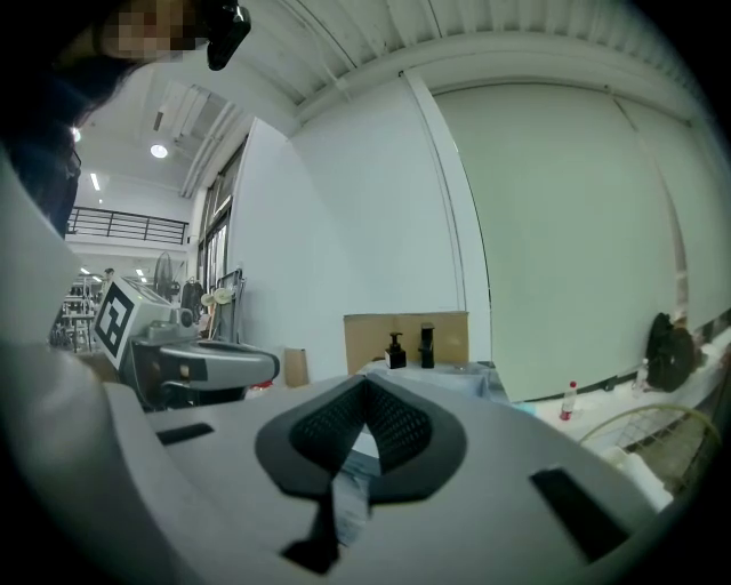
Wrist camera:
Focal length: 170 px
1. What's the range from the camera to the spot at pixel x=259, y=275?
135.5 cm
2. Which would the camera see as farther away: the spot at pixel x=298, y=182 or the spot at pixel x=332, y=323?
the spot at pixel x=298, y=182
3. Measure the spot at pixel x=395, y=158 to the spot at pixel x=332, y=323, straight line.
99.1 cm
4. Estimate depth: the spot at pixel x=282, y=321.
118.8 cm
